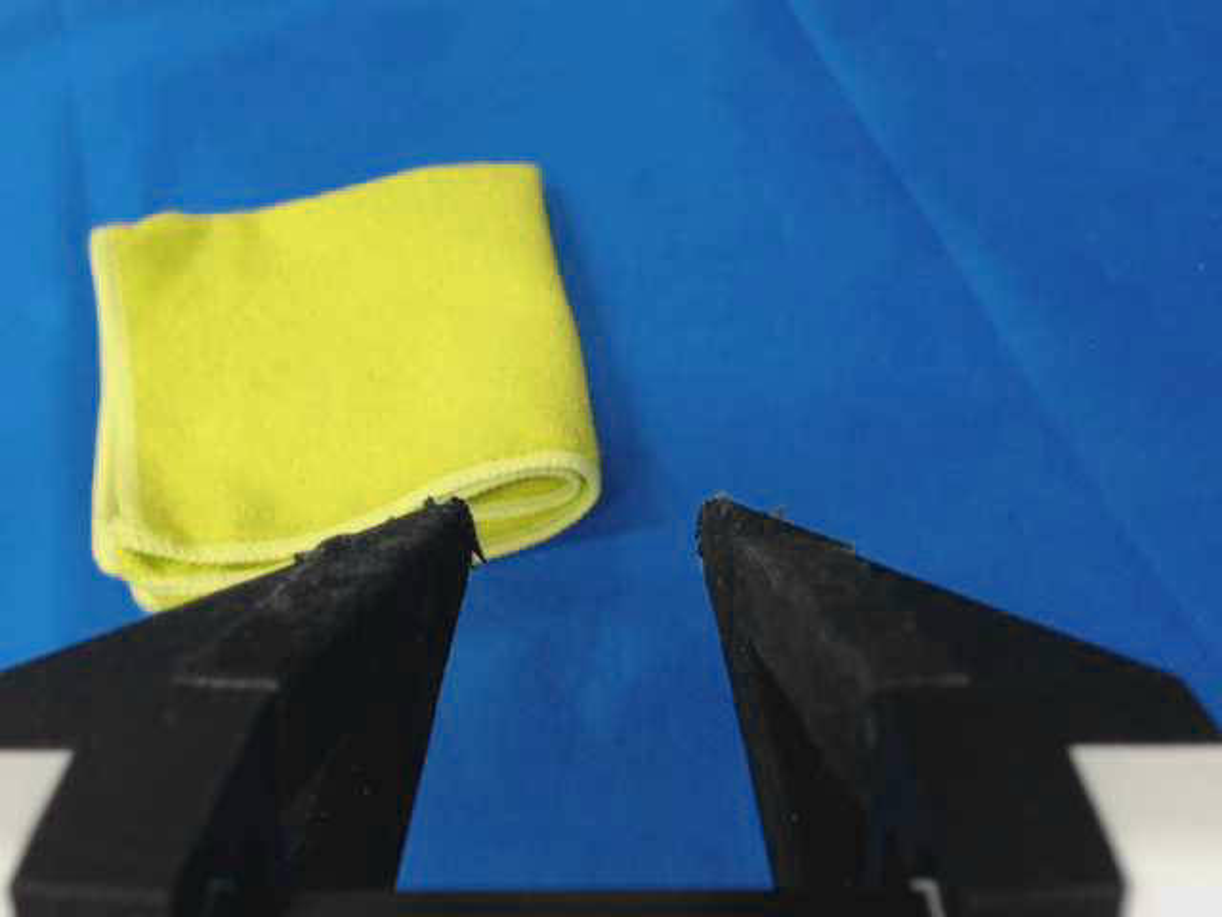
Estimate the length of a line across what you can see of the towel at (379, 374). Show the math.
True size ≈ 14.6 cm
Edges: (99, 417), (577, 344)
Size in the image = √((577 − 99)² + (417 − 344)²) = 484 px
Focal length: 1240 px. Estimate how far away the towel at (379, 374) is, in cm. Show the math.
Distance from the camera = focal length × true size ÷ size in the image = 1240 × 14.6 ÷ 484 = 37.4 cm
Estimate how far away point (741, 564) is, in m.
0.13
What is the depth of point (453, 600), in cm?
14.5
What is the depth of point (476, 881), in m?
0.31
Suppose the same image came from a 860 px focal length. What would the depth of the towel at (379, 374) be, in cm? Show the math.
Distance from the camera = focal length × true size ÷ size in the image = 860 × 14.6 ÷ 484 = 25.9 cm
